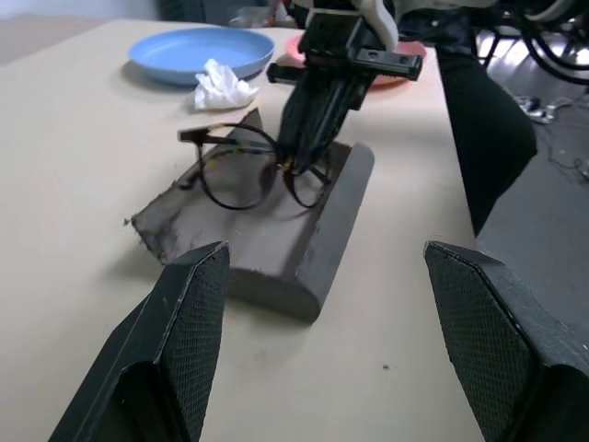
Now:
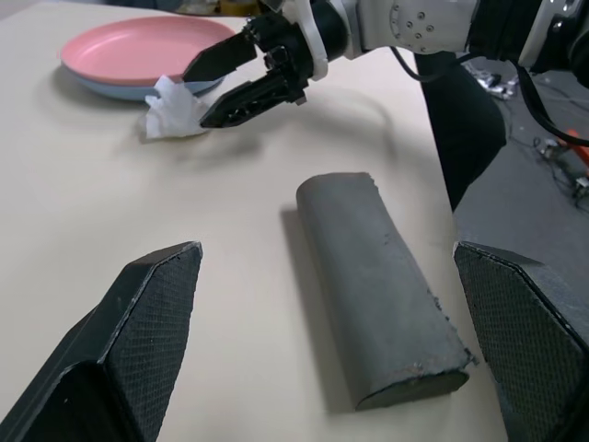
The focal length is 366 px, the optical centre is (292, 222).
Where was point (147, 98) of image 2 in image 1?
[197, 75]
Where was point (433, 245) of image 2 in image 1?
[438, 189]
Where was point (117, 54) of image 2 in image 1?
[174, 54]
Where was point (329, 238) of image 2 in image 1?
[341, 167]
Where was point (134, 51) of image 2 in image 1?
[188, 51]
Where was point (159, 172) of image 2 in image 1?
hidden
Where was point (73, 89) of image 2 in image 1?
[137, 78]
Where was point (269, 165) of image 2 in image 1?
hidden
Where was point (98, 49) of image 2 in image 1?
[159, 49]
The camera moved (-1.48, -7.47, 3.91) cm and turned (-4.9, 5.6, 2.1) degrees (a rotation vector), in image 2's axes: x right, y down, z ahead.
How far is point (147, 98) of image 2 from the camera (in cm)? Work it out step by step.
Same point in image 1: (197, 75)
Lens distortion: small
With the camera's turn undone = (197, 75) rotated by (4.9, -5.6, -2.1) degrees = (147, 36)
Disparity in y = 36 − 98 = -62 px
Pixels from centre = 36 − 222 = -186 px
Depth = (focal length × move down − pixels from centre × move ahead) / disparity = (366 × (-7.47) − (-186) × 3.91) / (-62) = (-2734.02 − (-727.26)) / (-62) = -2006.76 / (-62) = 32.4 cm
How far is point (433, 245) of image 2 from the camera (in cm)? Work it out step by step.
Same point in image 1: (438, 189)
Lens distortion: small
With the camera's turn undone = (438, 189) rotated by (4.9, -5.6, -2.1) degrees = (398, 154)
Disparity in y = 154 − 245 = -91 px
Pixels from centre = 154 − 222 = -68 px
Depth = (focal length × move down − pixels from centre × move ahead) / disparity = (366 × (-7.47) − (-68) × 3.91) / (-91) = (-2734.02 − (-265.88)) / (-91) = -2468.14 / (-91) = 27.1 cm
